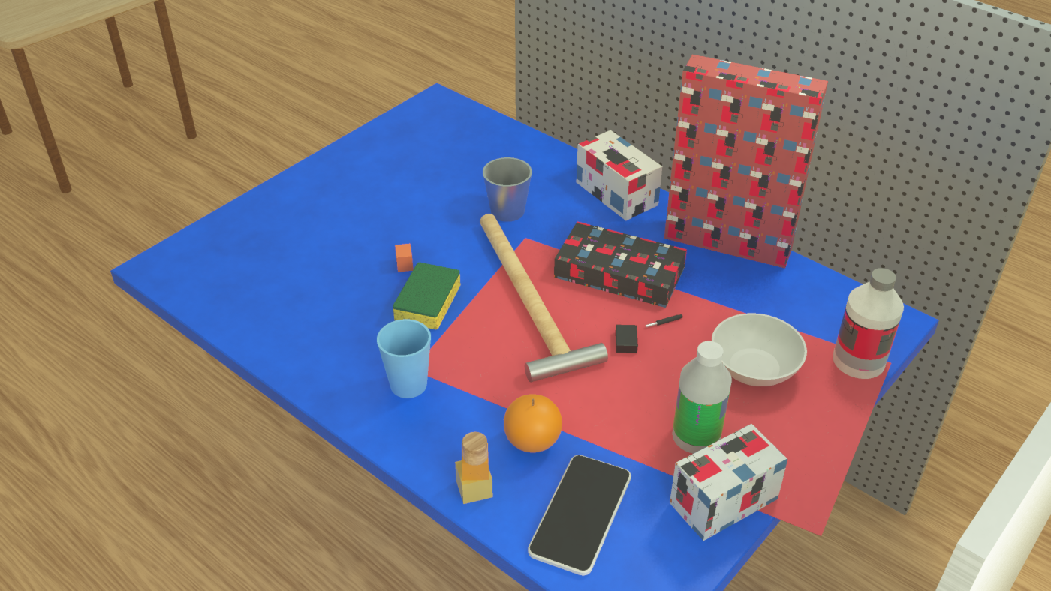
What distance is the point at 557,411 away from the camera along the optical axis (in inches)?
52.72

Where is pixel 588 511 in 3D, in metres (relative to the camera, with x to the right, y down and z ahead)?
(0.074, 0.256, 1.282)

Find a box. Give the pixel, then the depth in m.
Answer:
(620, 264), 1.569 m

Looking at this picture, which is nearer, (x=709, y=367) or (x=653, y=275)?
(x=709, y=367)

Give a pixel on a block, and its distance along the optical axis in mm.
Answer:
[626, 339], 1486 mm

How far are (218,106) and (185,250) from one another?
1.704m

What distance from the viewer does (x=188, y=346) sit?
2.482 meters

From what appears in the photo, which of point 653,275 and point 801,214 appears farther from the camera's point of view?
point 801,214

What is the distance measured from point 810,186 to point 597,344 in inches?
24.27

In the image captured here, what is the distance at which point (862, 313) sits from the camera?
1.389 metres

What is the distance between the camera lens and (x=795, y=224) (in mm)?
1581

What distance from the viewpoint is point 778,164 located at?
1513mm

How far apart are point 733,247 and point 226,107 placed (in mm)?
2054

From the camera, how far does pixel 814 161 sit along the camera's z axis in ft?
6.019

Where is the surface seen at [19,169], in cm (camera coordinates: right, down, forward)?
(-139.5, -34.9, 299.4)

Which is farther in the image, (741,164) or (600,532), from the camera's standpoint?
(741,164)

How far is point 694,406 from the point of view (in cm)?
130.3

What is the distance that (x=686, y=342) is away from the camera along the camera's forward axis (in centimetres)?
150.5

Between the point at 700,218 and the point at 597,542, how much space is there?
0.575m
